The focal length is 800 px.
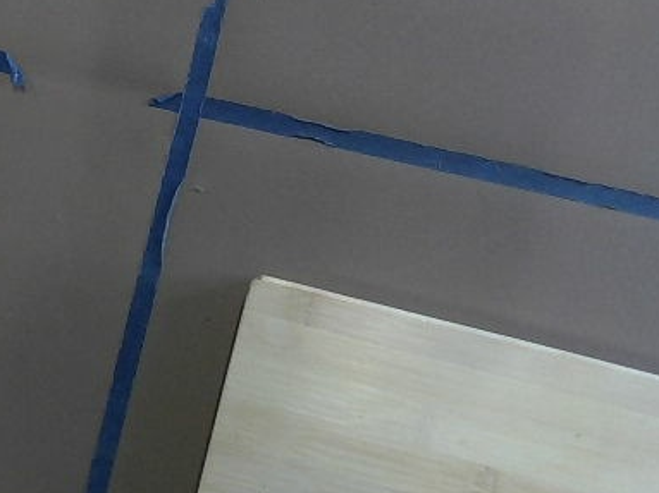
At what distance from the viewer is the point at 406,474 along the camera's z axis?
349 millimetres

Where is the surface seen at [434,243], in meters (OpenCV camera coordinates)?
(0.047, -0.002, 0.362)

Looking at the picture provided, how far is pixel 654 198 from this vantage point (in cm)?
36.6

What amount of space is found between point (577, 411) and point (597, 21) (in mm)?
172

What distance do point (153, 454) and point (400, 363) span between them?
0.12m

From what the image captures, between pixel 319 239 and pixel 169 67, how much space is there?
0.344ft

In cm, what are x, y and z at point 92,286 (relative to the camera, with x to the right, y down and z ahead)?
(-10.8, 1.8, 35.8)

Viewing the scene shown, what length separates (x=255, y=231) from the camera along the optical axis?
14.16 inches

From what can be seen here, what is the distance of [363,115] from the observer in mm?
361

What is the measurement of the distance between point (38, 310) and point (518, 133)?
0.23 m

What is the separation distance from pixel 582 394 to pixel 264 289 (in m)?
0.14

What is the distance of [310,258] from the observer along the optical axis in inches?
14.19

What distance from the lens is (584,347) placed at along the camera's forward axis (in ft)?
1.20

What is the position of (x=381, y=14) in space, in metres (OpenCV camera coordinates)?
(0.024, -0.106, 0.360)

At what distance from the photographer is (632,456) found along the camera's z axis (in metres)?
0.35

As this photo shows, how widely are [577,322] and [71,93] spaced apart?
0.821ft

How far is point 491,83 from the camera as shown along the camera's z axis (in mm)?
362

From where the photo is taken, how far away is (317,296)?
34.8cm
